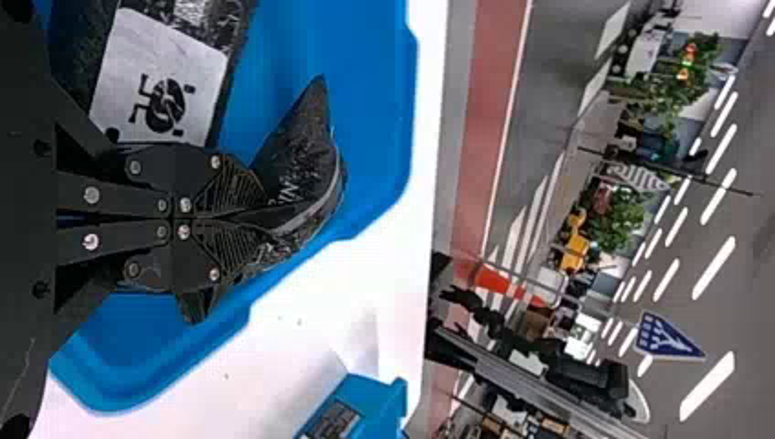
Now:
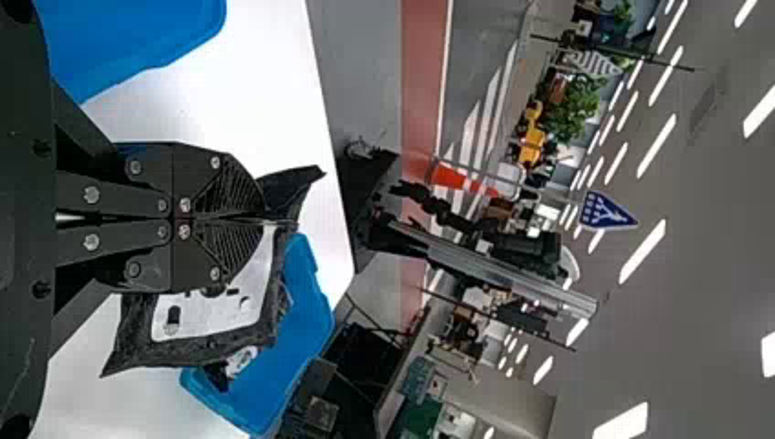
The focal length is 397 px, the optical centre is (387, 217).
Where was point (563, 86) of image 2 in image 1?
[608, 196]
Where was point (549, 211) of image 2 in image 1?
[590, 321]
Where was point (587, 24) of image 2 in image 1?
[632, 141]
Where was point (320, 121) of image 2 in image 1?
[426, 251]
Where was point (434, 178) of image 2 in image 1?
[476, 280]
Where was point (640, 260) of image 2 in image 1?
[703, 398]
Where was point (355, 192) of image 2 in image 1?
hidden
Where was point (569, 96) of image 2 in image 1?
[613, 206]
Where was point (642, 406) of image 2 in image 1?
out of view
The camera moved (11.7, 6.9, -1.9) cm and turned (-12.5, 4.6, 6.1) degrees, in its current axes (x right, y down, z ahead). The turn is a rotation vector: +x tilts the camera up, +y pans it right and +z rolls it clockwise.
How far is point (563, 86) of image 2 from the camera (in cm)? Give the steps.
Match in image 1: (608, 196)
Lens distortion: small
With the camera's turn undone = (608, 196) rotated by (12.5, -4.6, -6.1) degrees = (568, 87)
Disparity in x = 568 - 563 = 5 px, too small to triangulate
Depth ≈ 1061.2 cm
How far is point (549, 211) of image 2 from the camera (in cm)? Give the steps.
Match in image 1: (590, 321)
Lens distortion: small
With the camera's turn undone = (590, 321) rotated by (12.5, -4.6, -6.1) degrees = (551, 211)
Disparity in x = 551 - 549 = 2 px, too small to triangulate
Depth ≈ 1140.0 cm
